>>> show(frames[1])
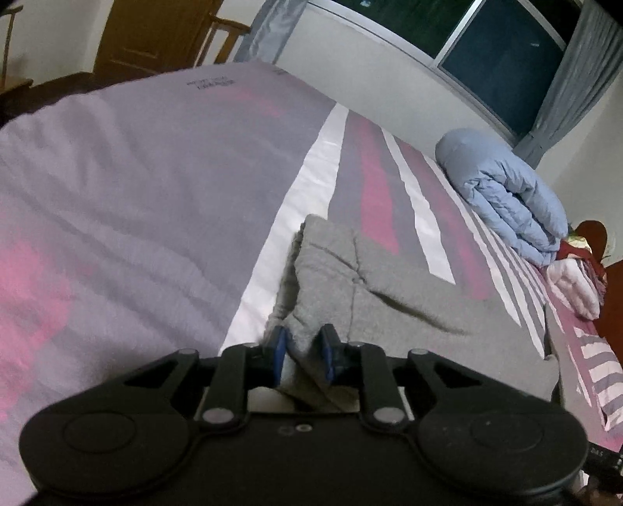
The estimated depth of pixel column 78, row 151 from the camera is 18.6 centimetres.
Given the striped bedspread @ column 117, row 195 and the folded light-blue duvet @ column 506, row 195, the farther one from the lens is the folded light-blue duvet.
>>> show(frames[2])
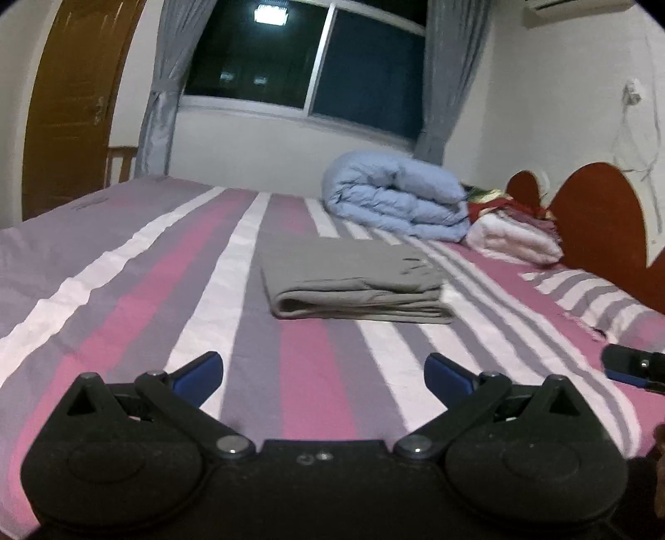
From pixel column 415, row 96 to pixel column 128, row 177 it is 192.8 centimetres.
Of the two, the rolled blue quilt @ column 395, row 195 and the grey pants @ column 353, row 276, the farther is the rolled blue quilt.
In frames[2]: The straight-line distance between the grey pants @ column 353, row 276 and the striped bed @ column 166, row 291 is 24.6 centimetres.
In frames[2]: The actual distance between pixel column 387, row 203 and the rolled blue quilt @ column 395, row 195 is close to 4.2 centimetres.
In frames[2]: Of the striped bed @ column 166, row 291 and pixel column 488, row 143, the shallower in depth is the striped bed @ column 166, row 291.
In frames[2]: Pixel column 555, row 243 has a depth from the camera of 110.0 centimetres.
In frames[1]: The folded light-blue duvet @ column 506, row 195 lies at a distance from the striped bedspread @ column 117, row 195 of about 100.4 centimetres.
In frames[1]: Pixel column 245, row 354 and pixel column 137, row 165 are 21.3 centimetres apart.
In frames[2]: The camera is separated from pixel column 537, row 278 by 87.3 centimetres.
